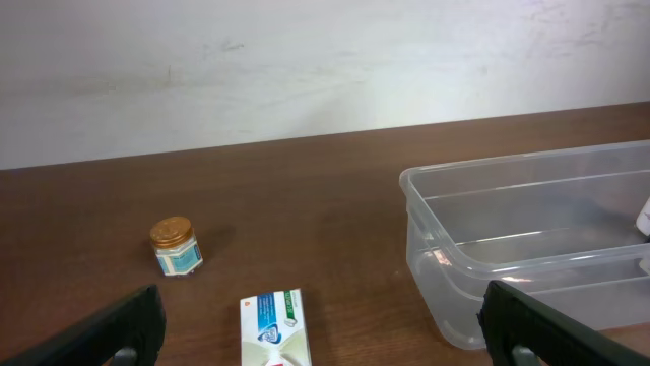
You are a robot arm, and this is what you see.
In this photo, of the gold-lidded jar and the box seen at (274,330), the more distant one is the gold-lidded jar.
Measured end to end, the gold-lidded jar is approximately 0.057 m.
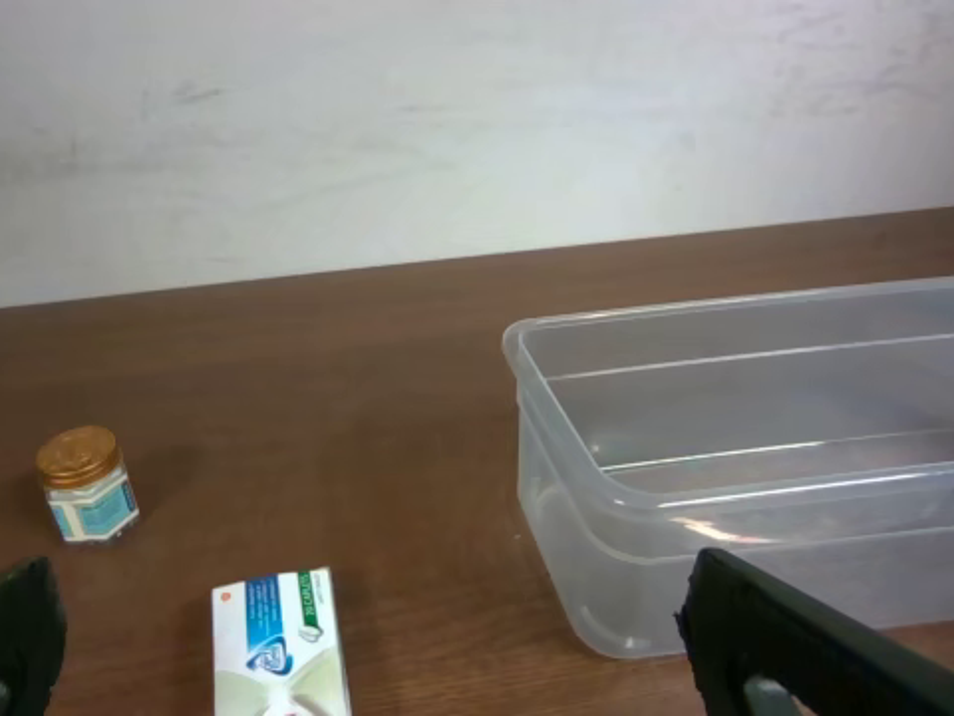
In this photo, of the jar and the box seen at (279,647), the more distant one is the jar.
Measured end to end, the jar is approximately 0.059 m.
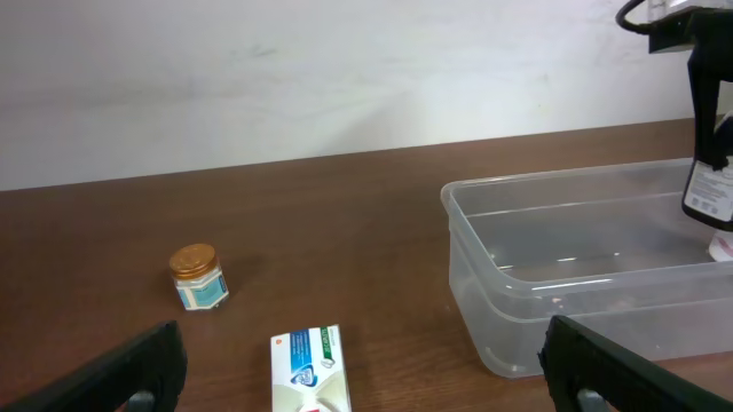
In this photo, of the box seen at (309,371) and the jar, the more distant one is the jar.
